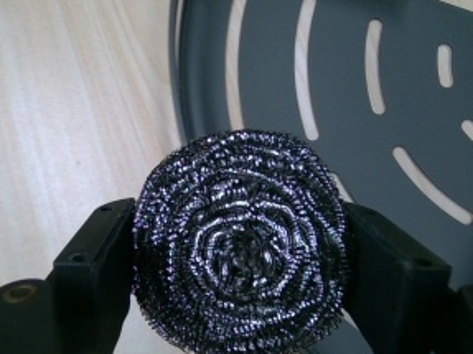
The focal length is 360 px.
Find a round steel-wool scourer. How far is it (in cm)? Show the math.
Position in the image: (239, 229)
Opposite edges: (135, 248), (345, 248)
Apparent span = 345 - 135 = 210 px
True span ≈ 4.3 cm
Distance from the camera = focal length × true span / apparent span = 360 × 4.3 / 210 = 7.4 cm
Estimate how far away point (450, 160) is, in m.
0.199
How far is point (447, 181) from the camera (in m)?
0.198
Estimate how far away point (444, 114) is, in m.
0.201
